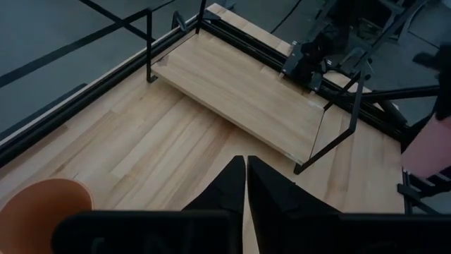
Query: gripper to the orange cup at pixel (53, 198): go left or go right?
Result: left
Query: Would moving the gripper 10 in in its pointing direction leave it still before the orange cup at pixel (53, 198)? Answer yes or no.
Result: No
